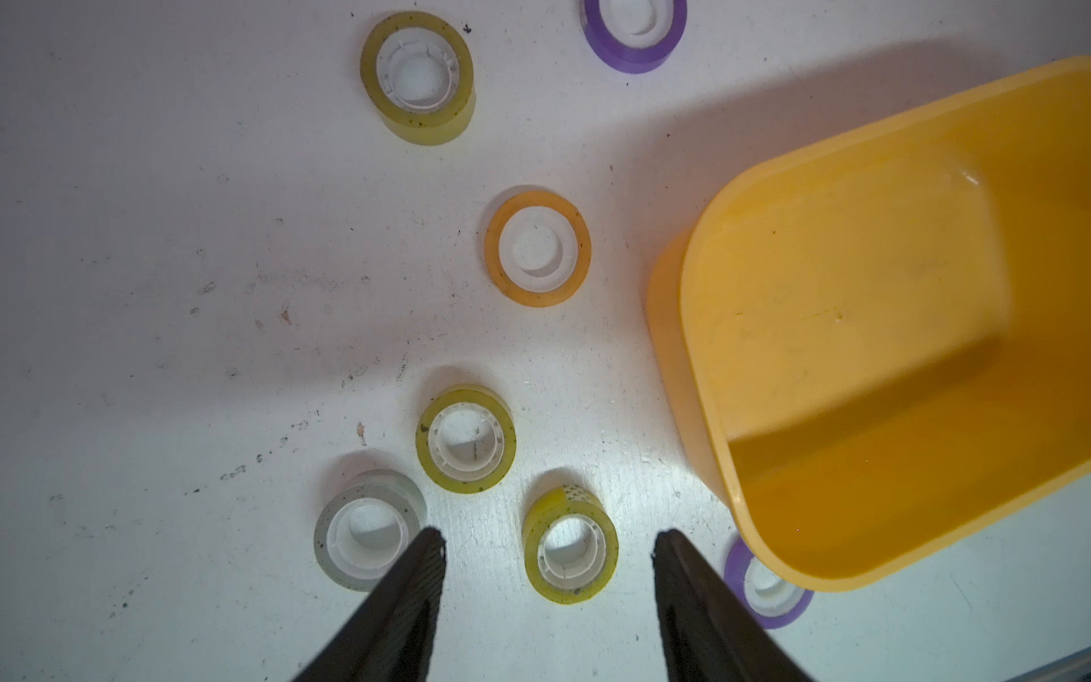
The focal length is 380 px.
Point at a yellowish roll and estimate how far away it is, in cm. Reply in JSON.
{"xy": [463, 429], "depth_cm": 19.6}
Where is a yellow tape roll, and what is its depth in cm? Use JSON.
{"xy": [415, 60], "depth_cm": 18.4}
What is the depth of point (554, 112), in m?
0.20
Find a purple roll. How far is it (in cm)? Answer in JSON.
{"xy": [649, 44], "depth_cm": 19.6}
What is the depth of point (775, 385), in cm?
21.6
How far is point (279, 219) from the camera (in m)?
0.18
